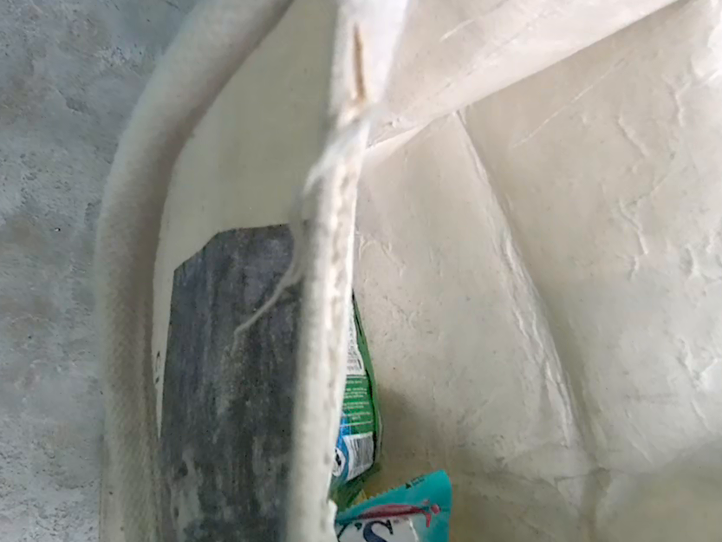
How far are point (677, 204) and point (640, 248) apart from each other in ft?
0.073

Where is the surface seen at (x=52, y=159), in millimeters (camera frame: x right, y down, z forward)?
(-176, -59, 310)

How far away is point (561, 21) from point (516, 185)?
10.6 cm

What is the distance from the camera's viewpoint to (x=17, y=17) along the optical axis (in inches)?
12.65

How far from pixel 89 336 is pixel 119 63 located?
0.164 metres

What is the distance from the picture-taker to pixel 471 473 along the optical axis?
0.315m

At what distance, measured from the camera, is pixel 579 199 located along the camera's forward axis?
263mm

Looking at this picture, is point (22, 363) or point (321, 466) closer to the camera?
point (321, 466)

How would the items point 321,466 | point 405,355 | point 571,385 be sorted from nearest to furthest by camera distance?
point 321,466, point 571,385, point 405,355

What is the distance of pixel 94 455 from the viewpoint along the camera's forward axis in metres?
0.284

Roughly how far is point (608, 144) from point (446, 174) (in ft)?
0.280

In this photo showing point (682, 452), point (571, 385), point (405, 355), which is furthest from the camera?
point (405, 355)

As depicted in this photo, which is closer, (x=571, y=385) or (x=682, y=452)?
(x=682, y=452)

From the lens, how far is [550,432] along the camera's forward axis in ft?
0.957

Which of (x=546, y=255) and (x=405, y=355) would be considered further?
(x=405, y=355)

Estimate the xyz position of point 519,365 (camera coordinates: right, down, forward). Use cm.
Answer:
(7.5, 4.4, 29.9)

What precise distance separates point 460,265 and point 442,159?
2.06 inches

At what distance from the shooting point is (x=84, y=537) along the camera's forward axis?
0.892 feet

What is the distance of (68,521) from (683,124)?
1.006ft

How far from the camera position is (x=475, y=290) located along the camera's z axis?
1.024 feet

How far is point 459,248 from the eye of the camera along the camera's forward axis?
31.5 centimetres

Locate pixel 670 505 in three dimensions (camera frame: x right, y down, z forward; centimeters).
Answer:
(12.2, 8.8, 25.4)

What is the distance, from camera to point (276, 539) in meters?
0.074
